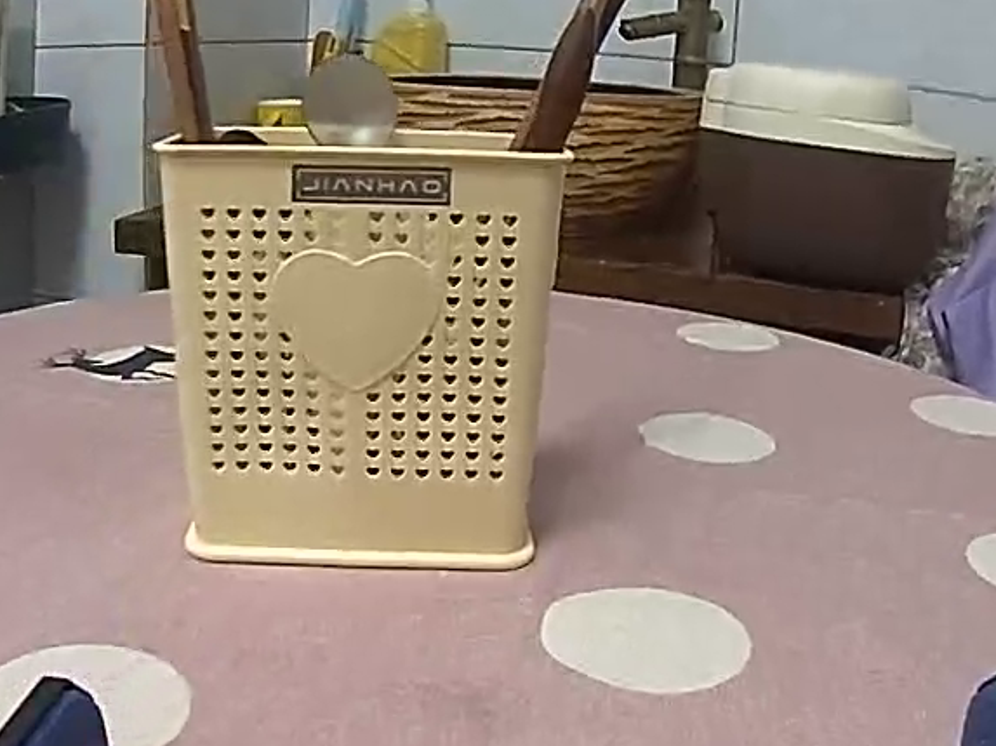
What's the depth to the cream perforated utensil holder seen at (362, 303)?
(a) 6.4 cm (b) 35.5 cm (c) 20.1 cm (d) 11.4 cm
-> b
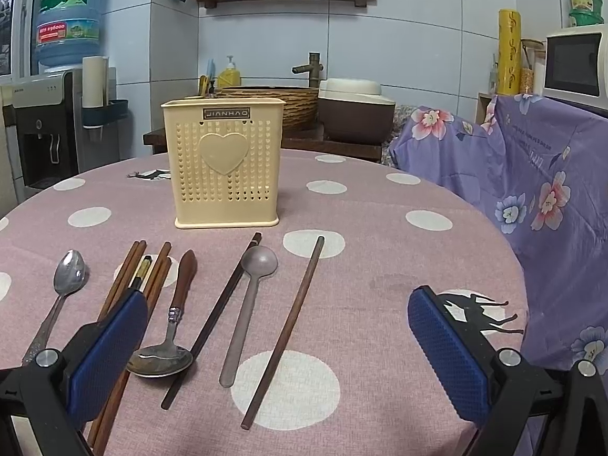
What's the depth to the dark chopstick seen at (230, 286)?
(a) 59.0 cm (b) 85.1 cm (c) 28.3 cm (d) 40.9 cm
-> c
